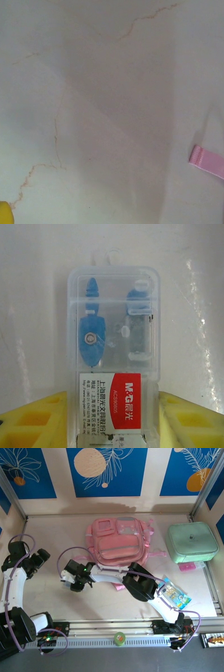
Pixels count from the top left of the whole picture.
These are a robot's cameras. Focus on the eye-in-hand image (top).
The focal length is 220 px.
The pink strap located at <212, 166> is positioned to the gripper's right.
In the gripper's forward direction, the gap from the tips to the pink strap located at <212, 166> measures 0.18 metres.
